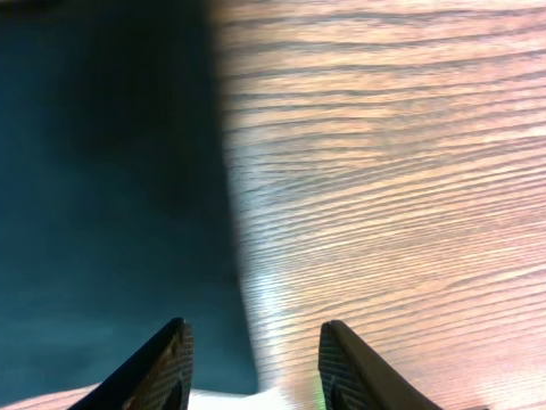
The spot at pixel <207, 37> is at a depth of 12 centimetres.
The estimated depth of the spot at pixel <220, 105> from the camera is 14 centimetres.
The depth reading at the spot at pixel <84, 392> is 23 centimetres.
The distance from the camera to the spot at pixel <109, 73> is 13 centimetres.
